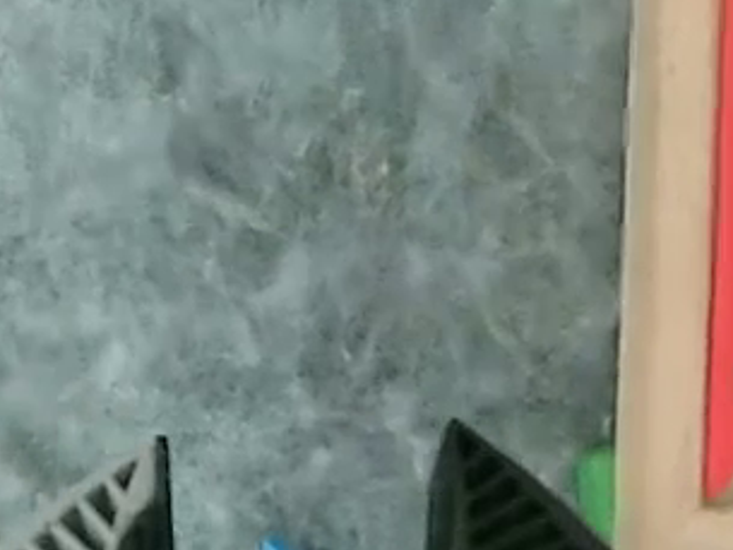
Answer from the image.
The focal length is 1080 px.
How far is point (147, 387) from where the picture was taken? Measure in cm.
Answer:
16.9 centimetres
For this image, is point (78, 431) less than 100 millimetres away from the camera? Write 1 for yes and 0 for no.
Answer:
0
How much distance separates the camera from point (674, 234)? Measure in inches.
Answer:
6.9 inches
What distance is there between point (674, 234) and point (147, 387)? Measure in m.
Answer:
0.086 metres
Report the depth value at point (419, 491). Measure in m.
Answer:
0.176 metres
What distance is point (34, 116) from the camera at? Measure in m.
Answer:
0.167 metres
